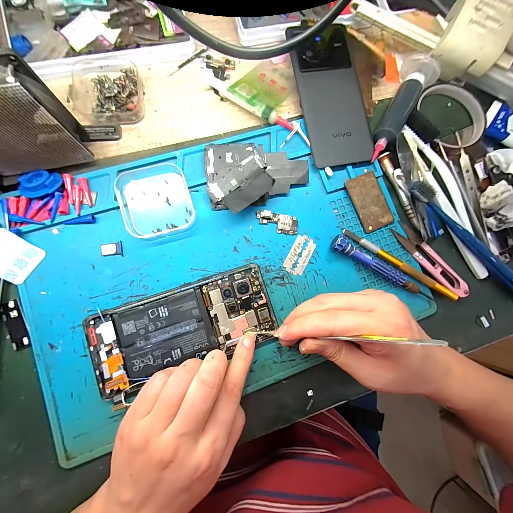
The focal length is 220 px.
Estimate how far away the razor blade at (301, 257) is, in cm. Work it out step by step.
Opposite edges: (308, 237), (290, 273)
Actual span across the view ≈ 4.2 cm
Span in pixels = √((308 − 290)² + (273 − 237)²) = 40 px
Depth = focal length × actual span / span in pixels = 220 × 4.2 / 40 = 23.1 cm
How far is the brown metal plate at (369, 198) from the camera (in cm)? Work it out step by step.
Opposite edges: (358, 176), (381, 228)
Actual span across the view ≈ 6.2 cm
Span in pixels = √((381 − 358)² + (228 − 176)²) = 57 px
Depth = focal length × actual span / span in pixels = 220 × 6.2 / 57 = 23.9 cm
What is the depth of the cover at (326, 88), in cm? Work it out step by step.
Opposite edges: (331, 26), (363, 162)
Actual span across the view ≈ 15.3 cm
Span in pixels = √((363 − 331)² + (162 − 26)²) = 140 px
Depth = focal length × actual span / span in pixels = 220 × 15.3 / 140 = 24.0 cm
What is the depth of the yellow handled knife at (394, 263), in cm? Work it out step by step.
Opposite edges: (343, 230), (457, 300)
Actual span across the view ≈ 14.2 cm
Span in pixels = √((457 − 343)² + (300 − 230)²) = 134 px
Depth = focal length × actual span / span in pixels = 220 × 14.2 / 134 = 23.3 cm
